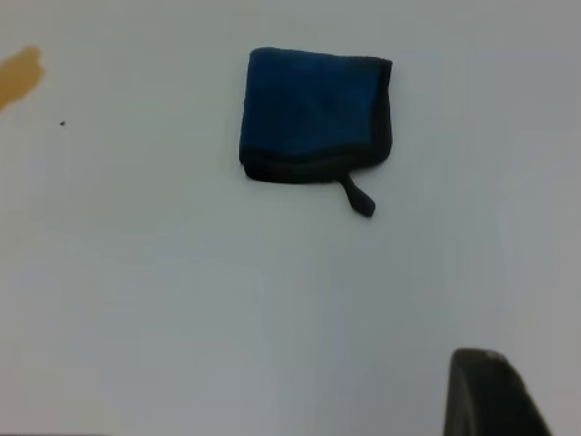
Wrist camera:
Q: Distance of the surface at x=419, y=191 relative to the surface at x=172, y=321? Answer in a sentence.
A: The direct distance between the surface at x=172, y=321 and the surface at x=419, y=191 works out to 0.205 meters.
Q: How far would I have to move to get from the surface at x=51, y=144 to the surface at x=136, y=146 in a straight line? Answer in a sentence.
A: The distance of the surface at x=51, y=144 from the surface at x=136, y=146 is about 0.068 meters.
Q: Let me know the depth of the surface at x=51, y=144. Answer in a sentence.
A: The distance between the lens and the surface at x=51, y=144 is 0.584 meters.
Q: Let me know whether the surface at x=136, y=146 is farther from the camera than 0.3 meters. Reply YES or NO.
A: YES
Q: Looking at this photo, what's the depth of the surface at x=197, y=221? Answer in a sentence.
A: Along the camera's viewing axis, the surface at x=197, y=221 is 0.551 meters out.
